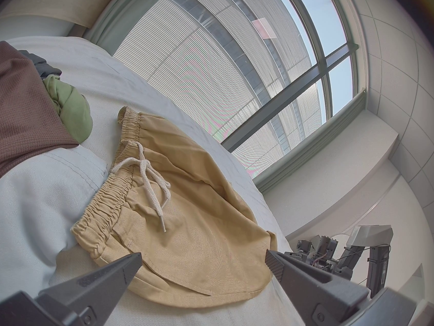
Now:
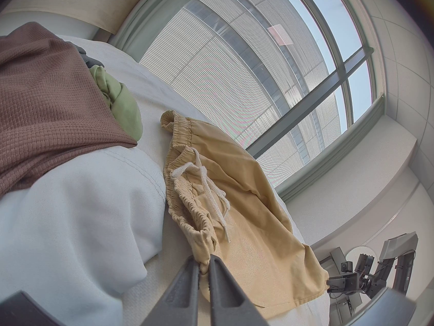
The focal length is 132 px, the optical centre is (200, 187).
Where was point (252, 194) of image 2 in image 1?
[205, 184]
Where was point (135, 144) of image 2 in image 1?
[77, 143]
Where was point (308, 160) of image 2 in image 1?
[288, 151]
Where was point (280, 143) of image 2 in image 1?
[259, 135]
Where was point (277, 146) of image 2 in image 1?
[256, 138]
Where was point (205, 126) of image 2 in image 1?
[153, 120]
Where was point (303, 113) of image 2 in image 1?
[281, 105]
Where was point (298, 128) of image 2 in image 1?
[280, 121]
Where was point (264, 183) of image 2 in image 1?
[217, 173]
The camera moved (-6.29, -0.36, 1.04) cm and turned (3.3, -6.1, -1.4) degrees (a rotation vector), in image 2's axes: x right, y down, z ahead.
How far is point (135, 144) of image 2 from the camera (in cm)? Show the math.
Same point in image 1: (77, 143)
Lens distortion: too large to triangulate
Estimated depth: about 11.6 cm
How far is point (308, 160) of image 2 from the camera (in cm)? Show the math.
Same point in image 1: (288, 151)
Lens distortion: too large to triangulate
Estimated depth: about 148.1 cm
